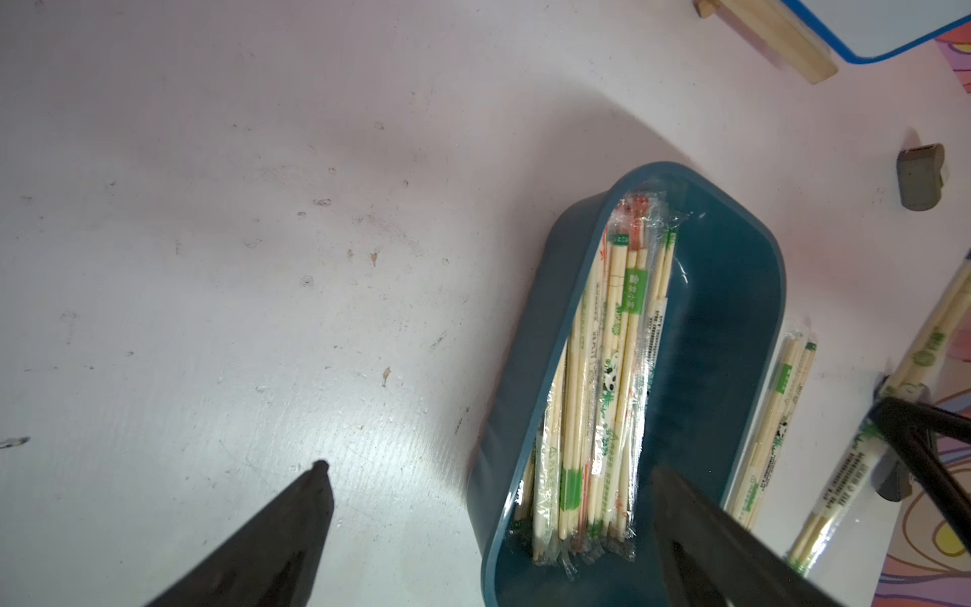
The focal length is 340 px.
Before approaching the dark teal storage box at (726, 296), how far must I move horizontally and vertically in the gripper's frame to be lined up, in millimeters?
right by 177, then down by 23
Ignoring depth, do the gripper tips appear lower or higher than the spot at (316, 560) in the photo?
higher
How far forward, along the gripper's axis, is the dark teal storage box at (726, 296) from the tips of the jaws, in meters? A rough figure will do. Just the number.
0.16
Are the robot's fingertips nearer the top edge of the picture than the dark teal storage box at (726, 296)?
no
